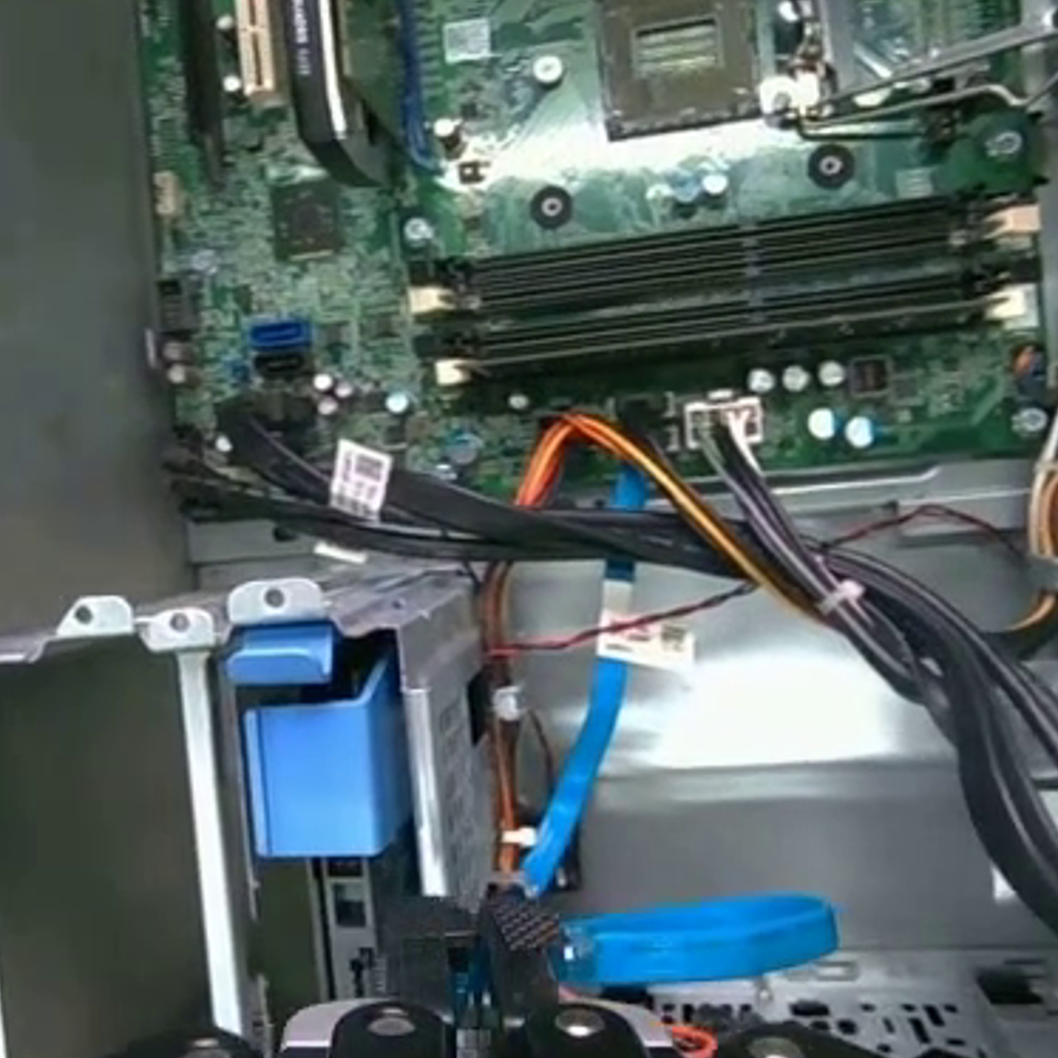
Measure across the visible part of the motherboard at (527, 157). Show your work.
Actual span ≈ 24.7 cm
Endpoints: (154, 157), (1039, 157)
Span in the image = 1039 - 154 = 885 px
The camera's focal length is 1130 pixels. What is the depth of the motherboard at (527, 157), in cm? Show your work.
Depth = focal length × actual span / span in the image = 1130 × 24.7 / 885 = 31.5 cm
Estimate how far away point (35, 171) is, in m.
0.261
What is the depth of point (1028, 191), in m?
0.283
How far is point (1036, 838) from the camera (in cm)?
20.1
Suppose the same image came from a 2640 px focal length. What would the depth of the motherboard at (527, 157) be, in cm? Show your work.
Depth = focal length × actual span / span in the image = 2640 × 24.7 / 885 = 73.7 cm
